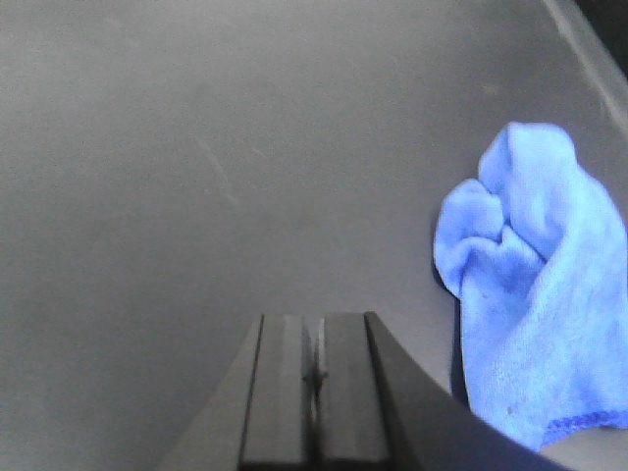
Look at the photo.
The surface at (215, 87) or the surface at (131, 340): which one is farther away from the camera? The surface at (215, 87)
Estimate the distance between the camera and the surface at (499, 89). 346 mm
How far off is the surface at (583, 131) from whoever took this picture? 319 mm
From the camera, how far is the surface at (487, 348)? 227 mm
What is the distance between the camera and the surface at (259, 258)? 286 mm
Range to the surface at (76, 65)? 398 mm
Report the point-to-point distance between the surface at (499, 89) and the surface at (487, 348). 199 mm
